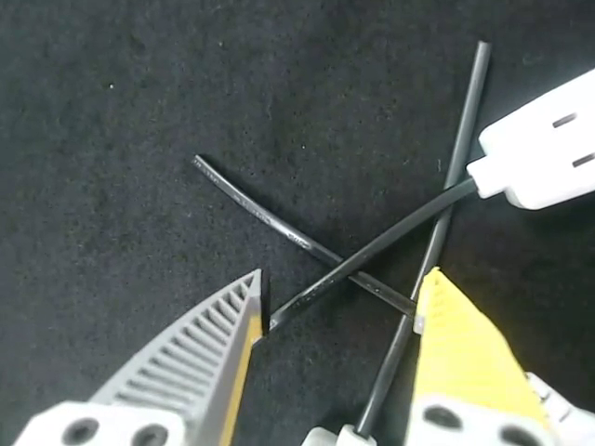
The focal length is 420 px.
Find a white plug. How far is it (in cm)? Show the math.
Location: (537, 162)
Endpoints: (523, 106), (569, 198)
Apparent span = √((569 − 523)² + (198 − 106)²) = 103 px
Real span ≈ 2.8 cm
Distance from the camera = focal length × real span ÷ apparent span = 420 × 2.8 ÷ 103 = 11.4 cm
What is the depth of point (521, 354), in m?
0.134
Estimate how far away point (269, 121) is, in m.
0.149
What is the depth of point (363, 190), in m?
0.143
